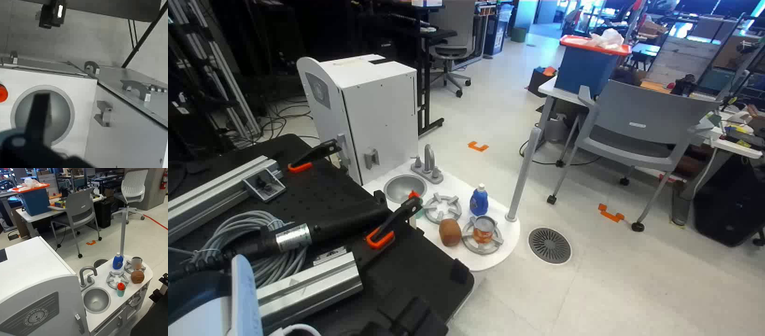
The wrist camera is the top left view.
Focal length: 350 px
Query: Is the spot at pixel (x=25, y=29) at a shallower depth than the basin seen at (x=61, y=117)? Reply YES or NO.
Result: NO.
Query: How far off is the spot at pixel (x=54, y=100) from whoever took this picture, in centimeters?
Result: The depth is 90.3 centimeters.
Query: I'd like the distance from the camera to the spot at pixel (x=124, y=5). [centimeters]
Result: Looks like 81.4 centimeters.
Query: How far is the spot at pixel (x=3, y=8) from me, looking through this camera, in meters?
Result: The camera is 1.322 meters from the spot at pixel (x=3, y=8).
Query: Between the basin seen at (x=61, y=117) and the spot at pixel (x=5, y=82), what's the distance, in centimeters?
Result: That's roughly 16.9 centimeters.
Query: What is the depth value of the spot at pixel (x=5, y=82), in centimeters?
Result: Roughly 86.6 centimeters.
